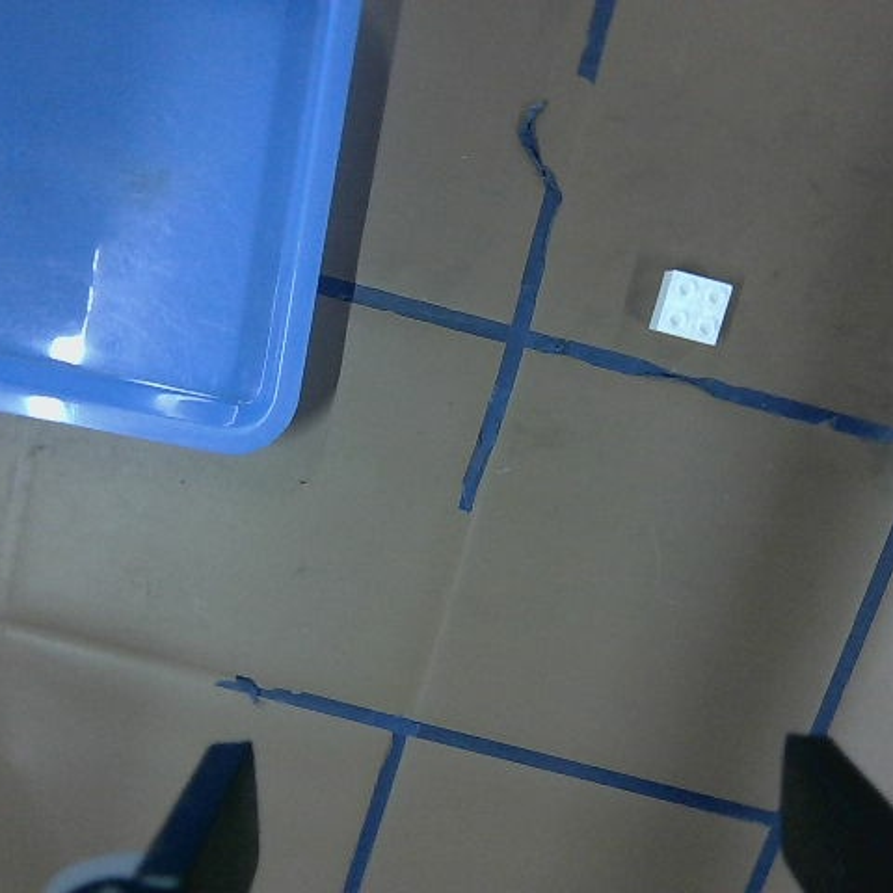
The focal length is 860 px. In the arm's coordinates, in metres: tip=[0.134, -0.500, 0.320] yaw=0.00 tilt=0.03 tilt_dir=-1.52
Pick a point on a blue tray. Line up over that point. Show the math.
Blue tray: at (93, 181)
Spot straight below the gripper: (476, 475)
Gap right in the image ≈ -0.195 m
Gap up in the image ≈ 0.160 m
Image right, in the arm's axes = (cos(yaw), sin(yaw)) = (cos(0.00), sin(0.00)) = (1.000, 0.000)
Image up, in the arm's axes = (-sin(yaw), cos(yaw)) = (0.000, 1.000)
Move = gap right × image right + gap up × image up = -0.195 × (1.000, 0.000) + 0.160 × (0.000, 1.000) = (-0.195, 0.160) m
Target = tip + move = (0.134, -0.500) + (-0.195, 0.160) = (-0.061, -0.340) m
Length of the move = √((-0.195)² + 0.160²) = 0.252 m
Already lined up (within 0.02 m)? 0.252 ≥ 0.02, so no
